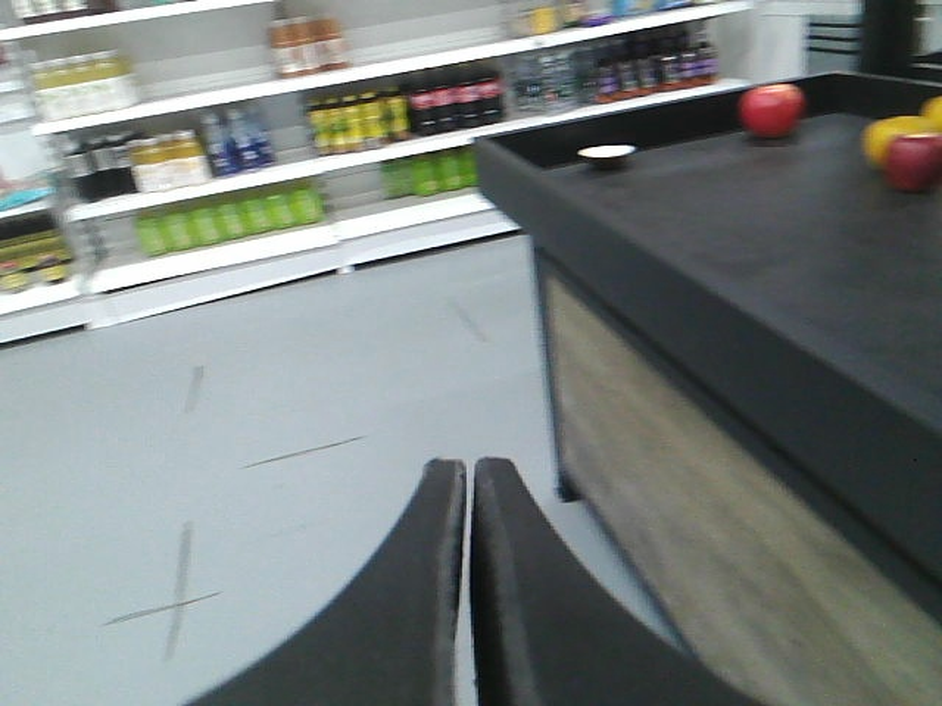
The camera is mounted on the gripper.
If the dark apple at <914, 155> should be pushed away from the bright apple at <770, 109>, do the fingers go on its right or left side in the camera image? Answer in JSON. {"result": "left"}
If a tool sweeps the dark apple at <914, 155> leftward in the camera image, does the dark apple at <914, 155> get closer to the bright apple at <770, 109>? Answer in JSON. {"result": "yes"}
